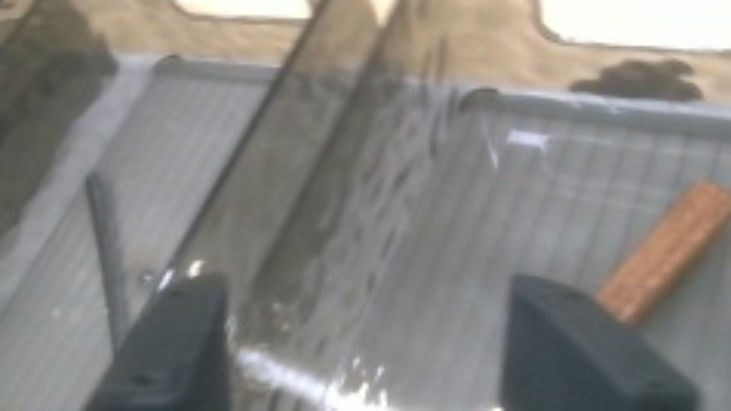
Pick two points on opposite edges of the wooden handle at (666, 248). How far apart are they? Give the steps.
Physical span: about 1.5 cm
Endpoints: (650, 235), (687, 267)
Span in the image = sqrt((687 - 650)^2 + (267 - 235)^2) = 49 px
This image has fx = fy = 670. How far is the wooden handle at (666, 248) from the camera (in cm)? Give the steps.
Distance from the camera = focal length * physical span / span in the image = 670 * 1.5 / 49 = 20.5 cm
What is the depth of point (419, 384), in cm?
23.5
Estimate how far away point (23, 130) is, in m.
0.328
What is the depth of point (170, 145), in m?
0.341
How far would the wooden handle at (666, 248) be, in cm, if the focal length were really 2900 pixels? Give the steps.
Distance from the camera = focal length * physical span / span in the image = 2900 * 1.5 / 49 = 88.8 cm
